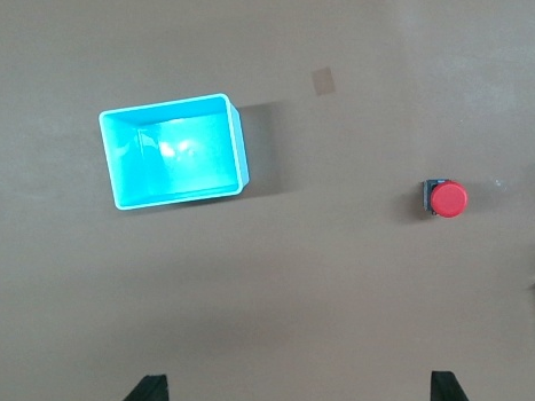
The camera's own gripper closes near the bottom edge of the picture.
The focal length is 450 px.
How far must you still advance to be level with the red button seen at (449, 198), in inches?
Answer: approximately 12 inches
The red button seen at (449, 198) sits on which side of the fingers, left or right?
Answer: right
